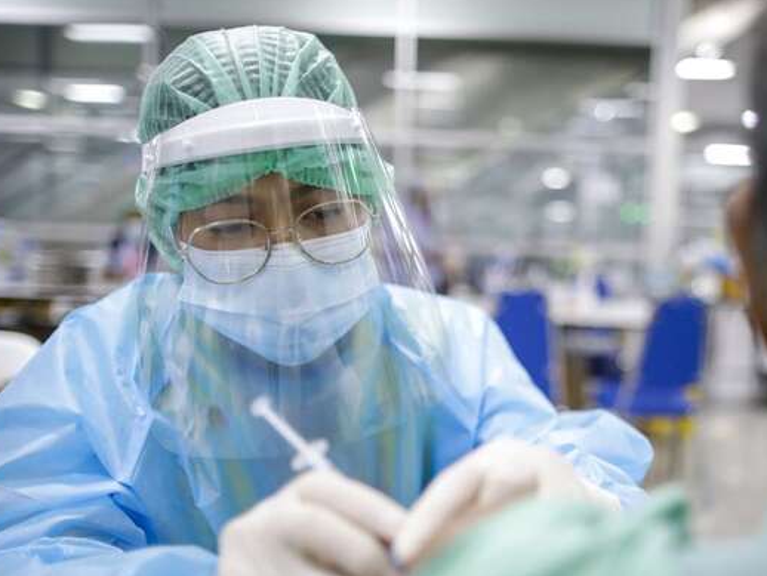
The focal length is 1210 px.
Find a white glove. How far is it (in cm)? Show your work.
Pixel: (489, 492)
Endpoints: (391, 548), (569, 465)
Size in the image = √((569 - 391)² + (548 - 465)²) = 196 px
Real size ≈ 10.8 cm
Depth = focal length × real size / size in the image = 1210 × 10.8 / 196 = 66.7 cm
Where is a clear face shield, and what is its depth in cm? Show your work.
Pixel: (285, 305)
Endpoints: (249, 101), (299, 468)
Size in the image = √((299 - 249)² + (468 - 101)²) = 370 px
Real size ≈ 27.2 cm
Depth = focal length × real size / size in the image = 1210 × 27.2 / 370 = 89.0 cm
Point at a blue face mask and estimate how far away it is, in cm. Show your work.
Pixel: (285, 296)
Endpoints: (182, 302), (378, 285)
Size in the image = √((378 - 182)² + (302 - 285)²) = 197 px
Real size ≈ 14.0 cm
Depth = focal length × real size / size in the image = 1210 × 14.0 / 197 = 86.0 cm
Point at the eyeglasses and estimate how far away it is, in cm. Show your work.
Pixel: (258, 240)
Endpoints: (184, 258), (369, 221)
Size in the image = √((369 - 184)² + (258 - 221)²) = 189 px
Real size ≈ 13.9 cm
Depth = focal length × real size / size in the image = 1210 × 13.9 / 189 = 89.0 cm
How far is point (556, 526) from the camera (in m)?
0.608
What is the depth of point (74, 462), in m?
0.983
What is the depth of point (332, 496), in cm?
64.8
